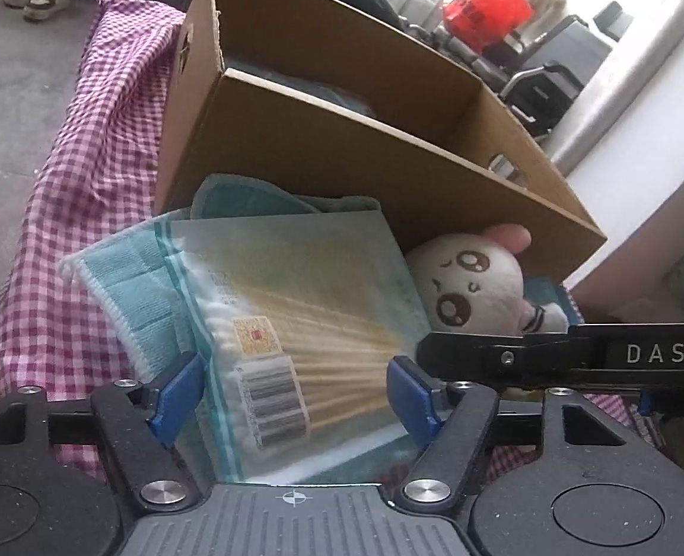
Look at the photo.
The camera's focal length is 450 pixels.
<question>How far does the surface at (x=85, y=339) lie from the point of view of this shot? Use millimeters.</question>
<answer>Approximately 173 millimeters</answer>
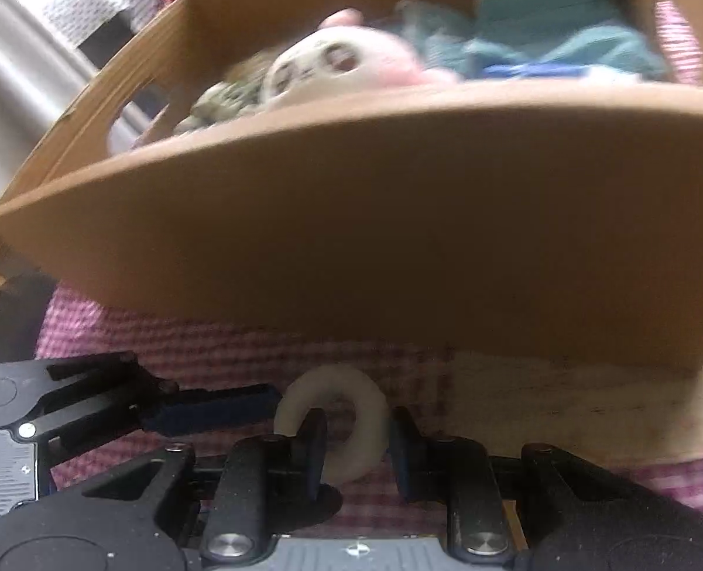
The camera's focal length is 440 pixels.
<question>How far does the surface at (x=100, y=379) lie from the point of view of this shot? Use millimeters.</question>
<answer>Approximately 158 millimeters</answer>
